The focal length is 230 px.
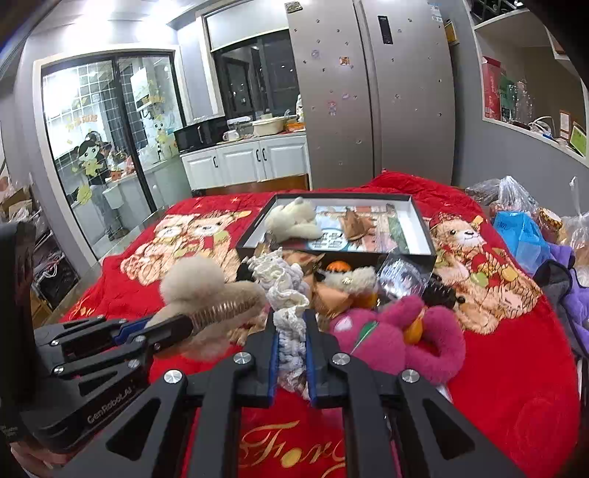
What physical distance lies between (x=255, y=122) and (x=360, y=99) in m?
1.033

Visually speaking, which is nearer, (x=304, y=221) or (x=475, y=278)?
(x=475, y=278)

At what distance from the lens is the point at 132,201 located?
2233mm

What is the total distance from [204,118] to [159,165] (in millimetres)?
663

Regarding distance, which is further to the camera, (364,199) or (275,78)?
(275,78)

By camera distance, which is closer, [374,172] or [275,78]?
[374,172]

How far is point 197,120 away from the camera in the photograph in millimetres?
1816

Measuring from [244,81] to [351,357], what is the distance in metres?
2.602

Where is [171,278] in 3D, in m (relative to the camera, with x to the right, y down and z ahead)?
(-0.094, 0.019, 0.162)

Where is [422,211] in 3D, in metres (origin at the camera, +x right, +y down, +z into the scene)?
(0.286, -0.092, 0.426)

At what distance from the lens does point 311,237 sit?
15.50 inches

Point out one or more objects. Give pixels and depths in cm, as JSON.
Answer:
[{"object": "cream knitted scrunchie", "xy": [283, 290], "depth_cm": 12.1}]

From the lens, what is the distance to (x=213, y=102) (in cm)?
186.6

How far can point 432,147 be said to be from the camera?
100.0 cm

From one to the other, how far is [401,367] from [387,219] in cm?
32.6

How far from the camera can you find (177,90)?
69.19 inches

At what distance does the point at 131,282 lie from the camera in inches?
15.19

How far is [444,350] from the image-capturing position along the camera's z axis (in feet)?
0.572
